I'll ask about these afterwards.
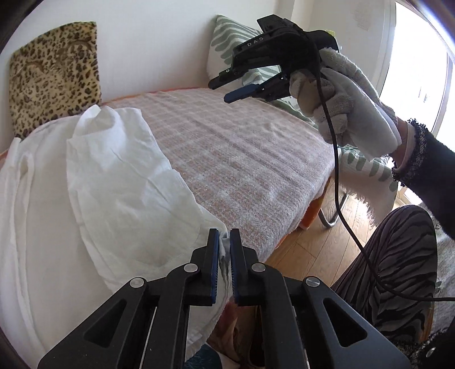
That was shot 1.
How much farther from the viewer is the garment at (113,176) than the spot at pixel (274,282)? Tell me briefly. It's 11 cm deeper.
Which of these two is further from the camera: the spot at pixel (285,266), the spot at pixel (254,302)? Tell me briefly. I'd go with the spot at pixel (285,266).
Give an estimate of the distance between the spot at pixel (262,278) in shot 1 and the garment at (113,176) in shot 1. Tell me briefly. Somewhere around 19 cm.
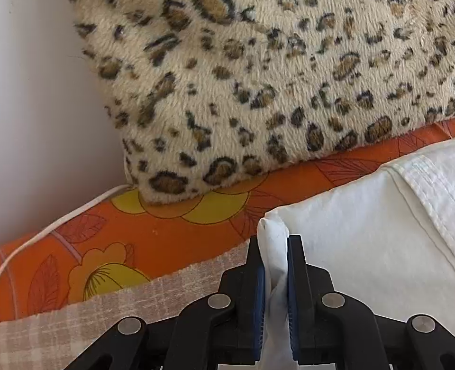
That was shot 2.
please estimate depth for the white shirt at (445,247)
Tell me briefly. It's 10 cm away.
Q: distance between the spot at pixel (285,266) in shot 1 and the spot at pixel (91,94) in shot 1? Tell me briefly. approx 89 cm
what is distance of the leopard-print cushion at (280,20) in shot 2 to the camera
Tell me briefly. Estimated at 16 cm.
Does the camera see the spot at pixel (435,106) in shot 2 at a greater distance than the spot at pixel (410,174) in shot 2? yes
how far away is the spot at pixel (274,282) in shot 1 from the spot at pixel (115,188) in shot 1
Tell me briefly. The distance is about 18 cm.
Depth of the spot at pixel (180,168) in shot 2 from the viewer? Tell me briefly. Maybe 20 cm.
